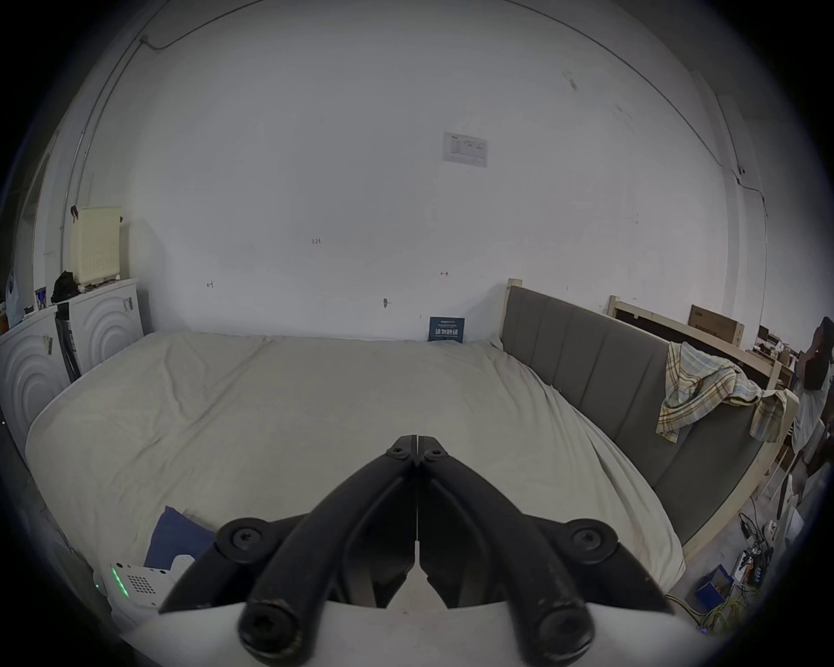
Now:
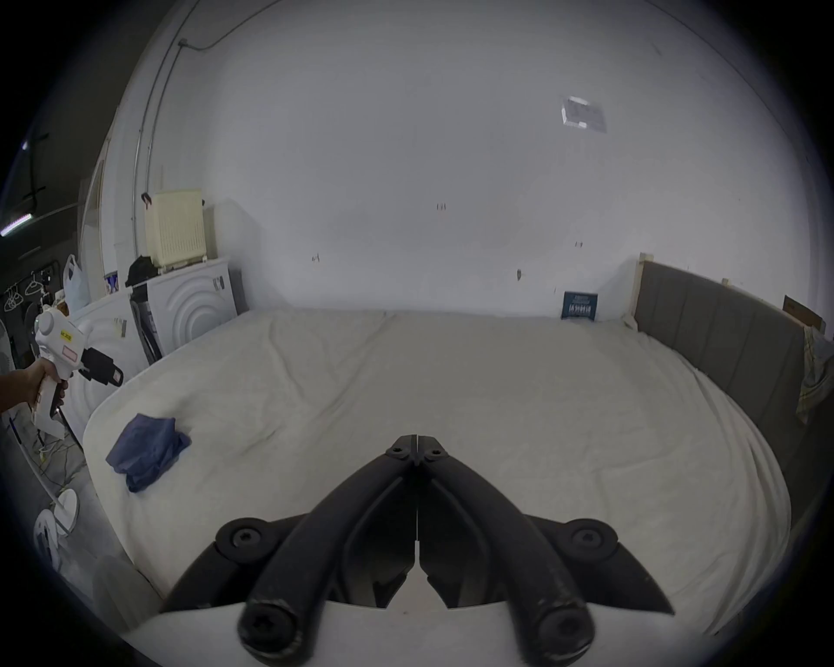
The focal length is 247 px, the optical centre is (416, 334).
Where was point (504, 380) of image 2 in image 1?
[338, 400]
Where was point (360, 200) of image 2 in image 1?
[249, 231]
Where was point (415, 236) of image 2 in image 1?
[293, 267]
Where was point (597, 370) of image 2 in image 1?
[432, 391]
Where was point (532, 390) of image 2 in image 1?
[359, 409]
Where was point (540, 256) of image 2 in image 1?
[405, 285]
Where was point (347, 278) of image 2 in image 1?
[235, 304]
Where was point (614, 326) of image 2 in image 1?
[478, 347]
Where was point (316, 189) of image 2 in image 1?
[214, 218]
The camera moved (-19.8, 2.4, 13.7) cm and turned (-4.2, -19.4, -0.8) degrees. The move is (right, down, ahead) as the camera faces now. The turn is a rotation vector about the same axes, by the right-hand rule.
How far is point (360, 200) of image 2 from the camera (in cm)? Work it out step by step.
In image 1: (249, 231)
Lens distortion: too large to triangulate
Depth by eye ~ 101.4 cm
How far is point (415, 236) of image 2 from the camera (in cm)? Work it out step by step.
In image 1: (293, 267)
Lens distortion: too large to triangulate
Depth by eye ~ 103.0 cm
